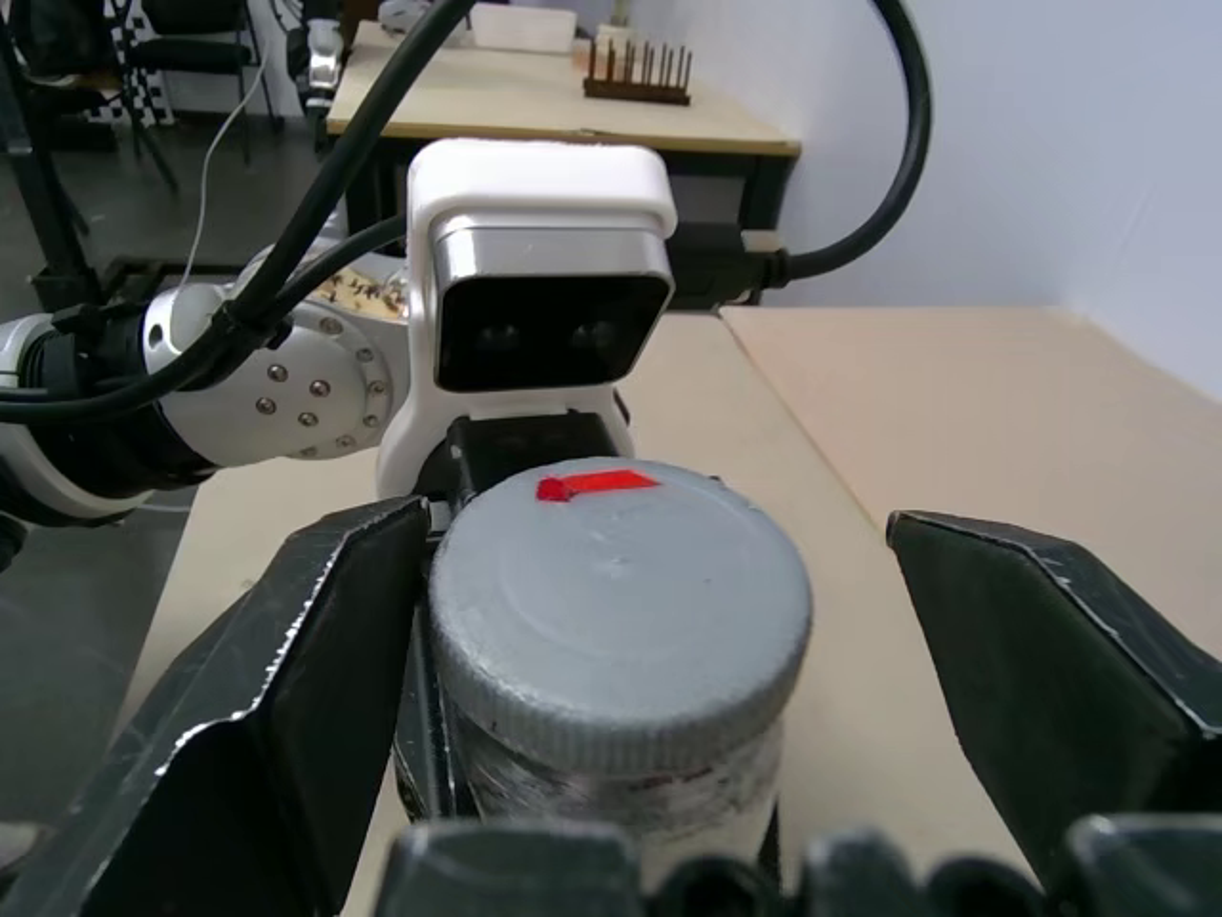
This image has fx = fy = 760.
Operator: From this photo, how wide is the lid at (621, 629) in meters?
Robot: 0.043
